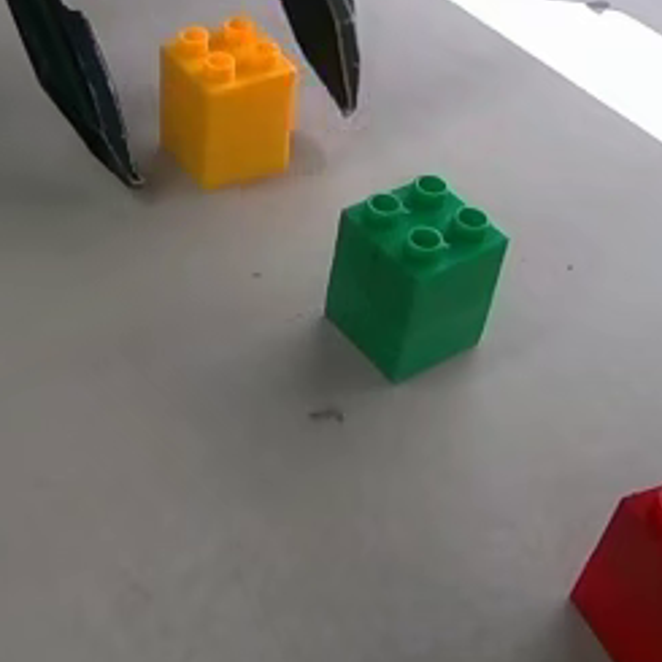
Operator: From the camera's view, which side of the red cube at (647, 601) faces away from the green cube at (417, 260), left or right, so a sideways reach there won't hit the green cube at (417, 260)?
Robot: right
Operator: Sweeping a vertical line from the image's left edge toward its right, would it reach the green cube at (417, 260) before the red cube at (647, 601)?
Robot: yes
